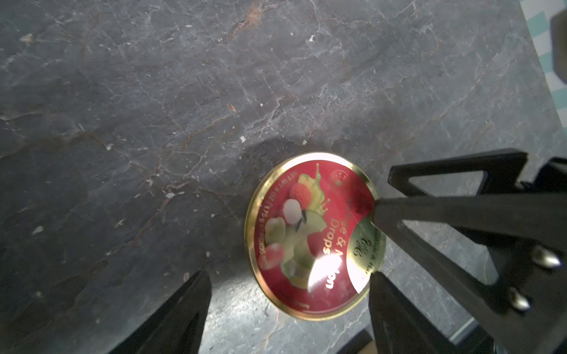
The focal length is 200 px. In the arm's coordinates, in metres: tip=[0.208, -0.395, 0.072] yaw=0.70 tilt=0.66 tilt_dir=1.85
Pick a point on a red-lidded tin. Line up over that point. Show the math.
Red-lidded tin: at (316, 245)
Going straight down, the gripper lands at: (273, 268)
Gap right in the picture ≈ 0.028 m
Gap up in the picture ≈ 0.010 m
Picture right, in the arm's axes = (cos(yaw), sin(yaw)) = (cos(0.70), sin(0.70)) = (0.765, 0.644)
Picture up, in the arm's axes = (-sin(yaw), cos(yaw)) = (-0.644, 0.765)
Move = gap right · picture right + gap up · picture up = 0.028 · (0.765, 0.644) + 0.010 · (-0.644, 0.765) = (0.015, 0.026) m
Target = tip + move = (0.208, -0.395) + (0.015, 0.026) = (0.223, -0.369) m
Distance to move = √(0.015² + 0.026²) = 0.030 m
Lined up already (within 0.02 m)? 0.030 ≥ 0.02, so no
